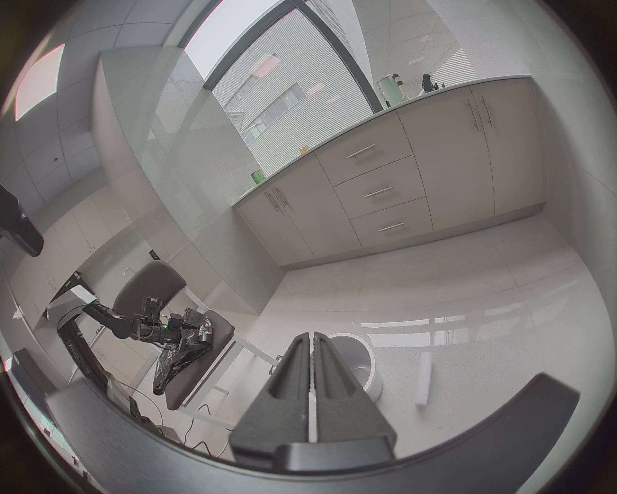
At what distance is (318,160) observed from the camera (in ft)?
2.688

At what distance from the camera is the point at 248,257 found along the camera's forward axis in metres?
1.279

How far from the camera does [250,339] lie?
41.66 inches

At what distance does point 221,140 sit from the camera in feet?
4.024

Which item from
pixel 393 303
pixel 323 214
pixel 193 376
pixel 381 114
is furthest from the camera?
pixel 323 214

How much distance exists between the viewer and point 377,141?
655 millimetres

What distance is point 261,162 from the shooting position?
5.078 feet

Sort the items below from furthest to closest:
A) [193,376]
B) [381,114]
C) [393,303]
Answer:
[393,303] → [381,114] → [193,376]

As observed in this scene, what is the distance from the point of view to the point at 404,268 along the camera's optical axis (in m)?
0.875

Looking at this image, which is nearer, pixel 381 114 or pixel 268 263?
pixel 381 114

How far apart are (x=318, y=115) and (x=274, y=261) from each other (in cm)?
129.9

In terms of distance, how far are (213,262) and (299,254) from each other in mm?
646

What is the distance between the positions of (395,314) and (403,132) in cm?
82.9

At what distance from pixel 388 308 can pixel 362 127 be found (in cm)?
86.6

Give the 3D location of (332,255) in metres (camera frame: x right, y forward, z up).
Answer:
(0.182, 1.259, -0.068)

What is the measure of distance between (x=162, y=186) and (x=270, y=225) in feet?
2.672

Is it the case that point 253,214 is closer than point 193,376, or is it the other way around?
point 193,376

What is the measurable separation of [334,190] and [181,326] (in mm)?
930

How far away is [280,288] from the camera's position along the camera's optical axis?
1420mm

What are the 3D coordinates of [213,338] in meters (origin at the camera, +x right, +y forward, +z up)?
(-0.320, 0.468, -0.309)

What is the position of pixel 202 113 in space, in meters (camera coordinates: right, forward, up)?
(-0.955, 1.083, 1.198)

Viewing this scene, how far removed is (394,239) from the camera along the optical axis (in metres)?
0.938

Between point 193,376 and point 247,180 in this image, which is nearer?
point 193,376
